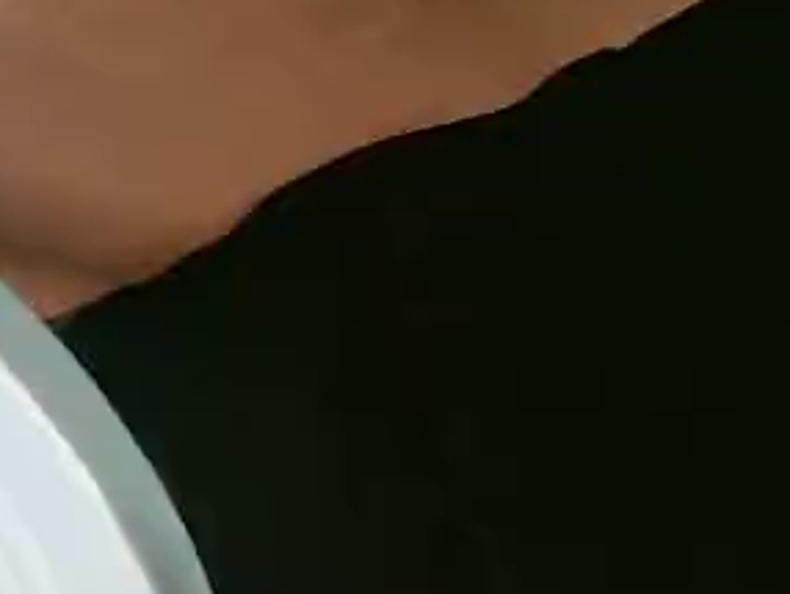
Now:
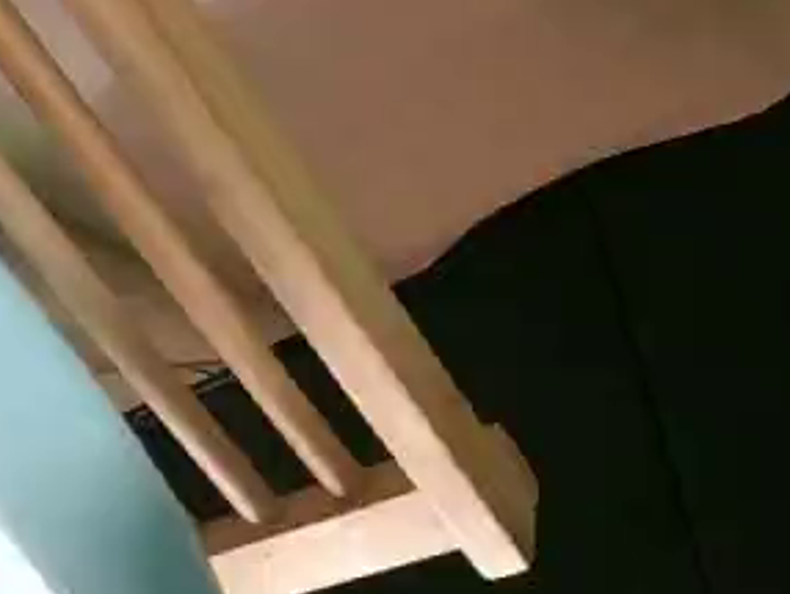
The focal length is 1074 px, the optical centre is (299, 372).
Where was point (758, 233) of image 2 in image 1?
[507, 218]
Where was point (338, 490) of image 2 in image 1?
moved
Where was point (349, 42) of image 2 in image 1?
[110, 46]
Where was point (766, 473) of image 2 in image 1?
[509, 435]
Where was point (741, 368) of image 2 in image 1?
[491, 341]
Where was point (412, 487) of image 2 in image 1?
hidden
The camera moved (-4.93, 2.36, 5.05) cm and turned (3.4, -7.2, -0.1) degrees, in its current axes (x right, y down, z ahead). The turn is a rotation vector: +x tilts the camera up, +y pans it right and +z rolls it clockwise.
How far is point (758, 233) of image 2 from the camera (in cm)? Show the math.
Match in image 1: (507, 218)
Lens distortion: small
Without the rotation = (507, 218) rotated by (-3.4, 7.2, 0.1) degrees = (650, 279)
Shift in x = 650 - 758 = -108 px
Pixels from centre = 650 - 299 = 351 px
Depth = (focal length * move right - pixels from centre * move ahead) / shift = (1074 * (-4.93) - 351 * 5.05) / (-108) = (-5294.82 - 1772.55) / (-108) = -7067.37 / (-108) = 65.4 cm
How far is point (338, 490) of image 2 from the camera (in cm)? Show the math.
Match in image 1: it moved, so can't triangulate
Estimated depth ≈ 21.9 cm
